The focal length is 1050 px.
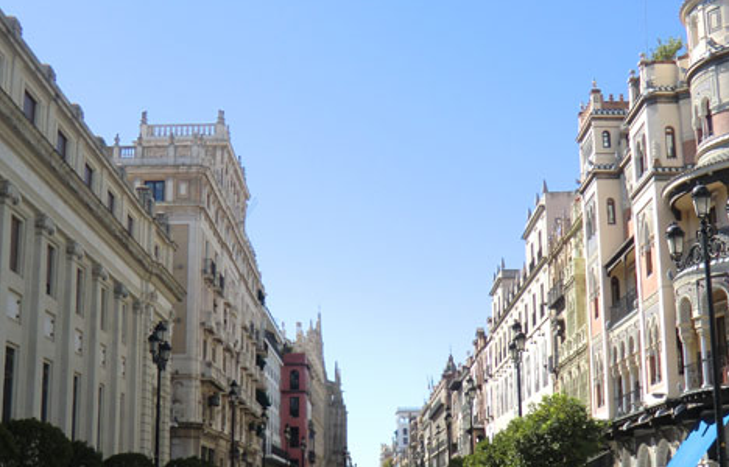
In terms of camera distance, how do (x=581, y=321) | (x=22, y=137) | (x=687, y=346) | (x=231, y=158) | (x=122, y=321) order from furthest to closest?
(x=231, y=158) > (x=581, y=321) > (x=122, y=321) > (x=687, y=346) > (x=22, y=137)

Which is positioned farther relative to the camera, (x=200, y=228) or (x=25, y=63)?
(x=200, y=228)

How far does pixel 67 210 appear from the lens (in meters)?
36.4

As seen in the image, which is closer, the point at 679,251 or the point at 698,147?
the point at 679,251

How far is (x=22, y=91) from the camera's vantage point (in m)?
31.6

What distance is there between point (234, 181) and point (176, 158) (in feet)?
50.0

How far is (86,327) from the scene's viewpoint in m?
39.0

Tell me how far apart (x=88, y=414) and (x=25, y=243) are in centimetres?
899

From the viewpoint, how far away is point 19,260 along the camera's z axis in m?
31.7

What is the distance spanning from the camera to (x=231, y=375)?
7111 centimetres

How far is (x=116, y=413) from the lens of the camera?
4243cm

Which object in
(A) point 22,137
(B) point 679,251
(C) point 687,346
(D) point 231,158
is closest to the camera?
(B) point 679,251

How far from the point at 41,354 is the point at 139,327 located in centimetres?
1379

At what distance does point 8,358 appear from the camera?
3083 cm

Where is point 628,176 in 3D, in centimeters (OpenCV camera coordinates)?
(1173, -253, 4630)

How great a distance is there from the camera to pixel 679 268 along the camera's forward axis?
3766 cm

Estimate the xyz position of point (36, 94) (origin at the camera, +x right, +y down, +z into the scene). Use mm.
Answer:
(-10336, -4398, 33172)

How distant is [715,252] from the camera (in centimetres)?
3608

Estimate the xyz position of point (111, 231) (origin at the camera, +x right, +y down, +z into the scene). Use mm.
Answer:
(-9956, -94, 41406)

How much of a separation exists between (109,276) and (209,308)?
1915cm

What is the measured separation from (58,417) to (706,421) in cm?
2186

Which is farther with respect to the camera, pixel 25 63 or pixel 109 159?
pixel 109 159

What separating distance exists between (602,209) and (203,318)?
2363cm
